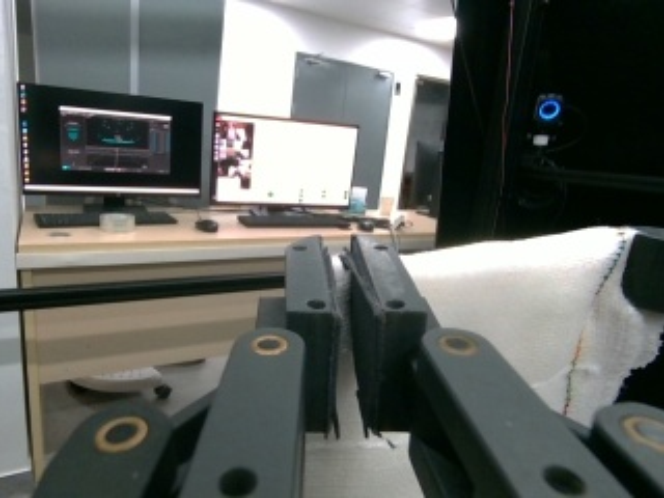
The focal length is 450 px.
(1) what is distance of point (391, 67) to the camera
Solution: 5.62 meters.
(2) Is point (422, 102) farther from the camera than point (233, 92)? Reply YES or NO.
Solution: YES.
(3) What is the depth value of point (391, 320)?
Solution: 0.08 meters.
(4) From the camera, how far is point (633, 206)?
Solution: 1.33 meters.
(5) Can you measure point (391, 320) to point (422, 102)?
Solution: 6.61 meters.
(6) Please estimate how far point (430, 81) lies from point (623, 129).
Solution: 5.30 meters.
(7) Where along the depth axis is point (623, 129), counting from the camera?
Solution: 1.35 meters.
